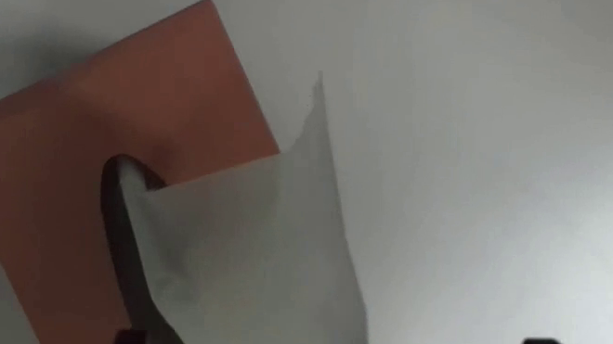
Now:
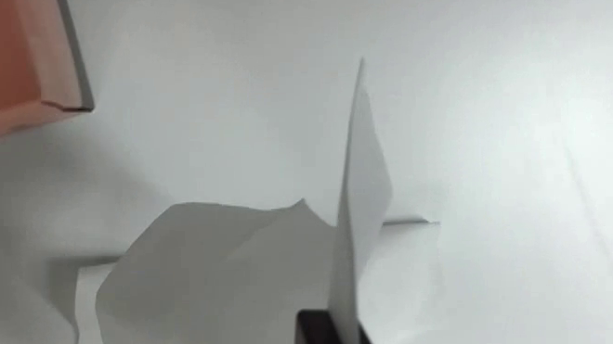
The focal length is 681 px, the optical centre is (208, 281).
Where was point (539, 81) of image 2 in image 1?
out of view
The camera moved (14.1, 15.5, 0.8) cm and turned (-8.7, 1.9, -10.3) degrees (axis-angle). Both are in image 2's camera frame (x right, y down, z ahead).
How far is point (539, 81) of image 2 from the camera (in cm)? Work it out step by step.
In image 1: out of view, so can't triangulate
Depth: about 39.0 cm
